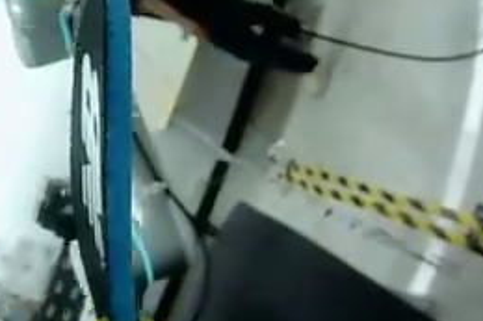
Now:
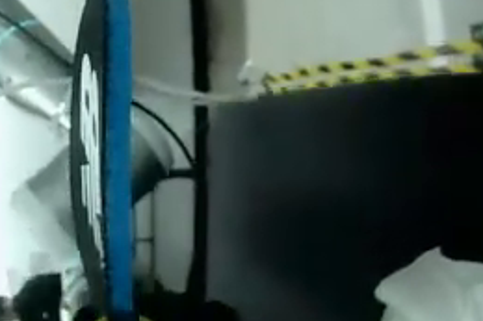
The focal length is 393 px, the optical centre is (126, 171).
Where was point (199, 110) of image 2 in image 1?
[220, 165]
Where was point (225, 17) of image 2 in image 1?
[277, 91]
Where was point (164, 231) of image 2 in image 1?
hidden
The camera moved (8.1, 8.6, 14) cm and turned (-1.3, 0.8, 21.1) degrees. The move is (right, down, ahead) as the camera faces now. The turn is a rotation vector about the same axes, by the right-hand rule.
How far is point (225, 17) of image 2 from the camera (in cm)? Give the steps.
In image 1: (277, 91)
Lens distortion: too large to triangulate
Estimated depth: about 260.3 cm
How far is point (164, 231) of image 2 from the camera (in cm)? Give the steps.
In image 1: hidden, so can't triangulate
Estimated depth: about 317.3 cm
